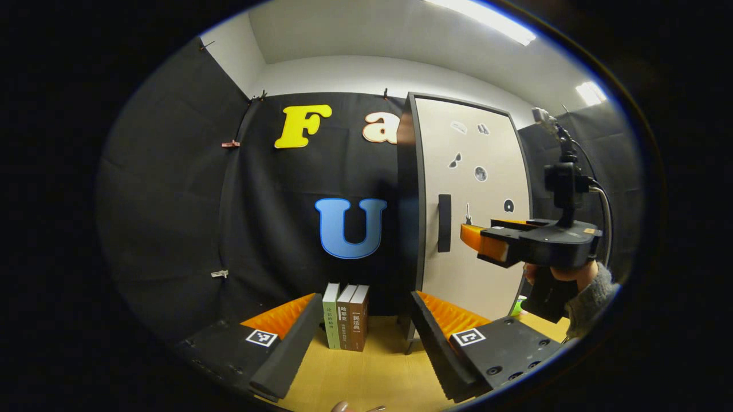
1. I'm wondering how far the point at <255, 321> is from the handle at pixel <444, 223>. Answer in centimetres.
38.6 centimetres
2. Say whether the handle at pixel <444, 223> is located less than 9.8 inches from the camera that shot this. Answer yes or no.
no
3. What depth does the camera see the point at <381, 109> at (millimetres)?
954 millimetres
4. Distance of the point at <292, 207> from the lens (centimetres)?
78.5 centimetres
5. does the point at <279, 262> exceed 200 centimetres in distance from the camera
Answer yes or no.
no
